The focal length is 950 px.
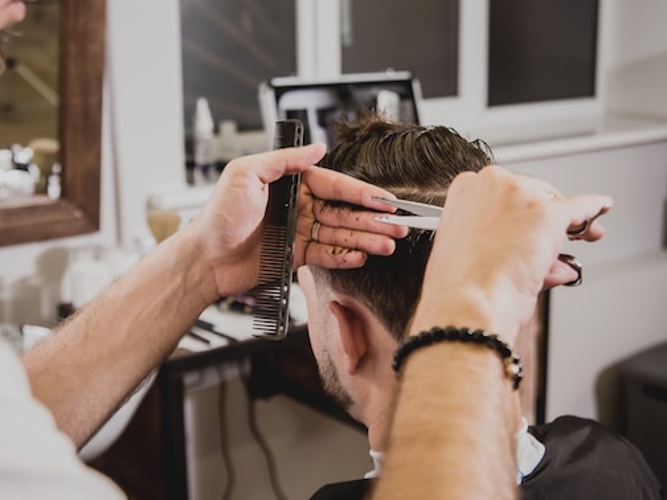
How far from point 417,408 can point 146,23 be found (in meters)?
1.81

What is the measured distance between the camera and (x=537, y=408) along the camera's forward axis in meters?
2.98

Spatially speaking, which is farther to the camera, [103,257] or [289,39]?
[289,39]

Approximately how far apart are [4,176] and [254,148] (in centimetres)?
74

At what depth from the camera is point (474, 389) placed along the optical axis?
0.75 metres

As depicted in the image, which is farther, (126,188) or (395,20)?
(395,20)

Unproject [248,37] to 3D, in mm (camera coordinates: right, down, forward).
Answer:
(-246, -612, 2737)

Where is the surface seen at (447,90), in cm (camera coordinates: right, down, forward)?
(40, -56, 335)

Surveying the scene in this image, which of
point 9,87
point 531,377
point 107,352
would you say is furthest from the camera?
point 531,377

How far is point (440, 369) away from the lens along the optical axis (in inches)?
30.2

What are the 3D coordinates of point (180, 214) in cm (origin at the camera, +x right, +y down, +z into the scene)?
(-39, -9, 240)

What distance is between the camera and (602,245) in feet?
11.4

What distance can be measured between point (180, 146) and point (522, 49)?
1.64 meters

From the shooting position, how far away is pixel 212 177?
2577 mm

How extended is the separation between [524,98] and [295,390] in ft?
5.41

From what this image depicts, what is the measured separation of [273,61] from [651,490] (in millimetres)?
1769

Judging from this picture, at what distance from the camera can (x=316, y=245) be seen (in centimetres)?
124

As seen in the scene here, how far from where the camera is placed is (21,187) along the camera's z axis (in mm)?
2209

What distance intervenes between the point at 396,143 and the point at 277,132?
16cm

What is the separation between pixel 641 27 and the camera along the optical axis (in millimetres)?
3743

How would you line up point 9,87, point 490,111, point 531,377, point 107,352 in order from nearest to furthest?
point 107,352, point 9,87, point 531,377, point 490,111

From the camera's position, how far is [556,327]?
3.04 m

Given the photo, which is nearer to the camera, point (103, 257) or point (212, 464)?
point (103, 257)
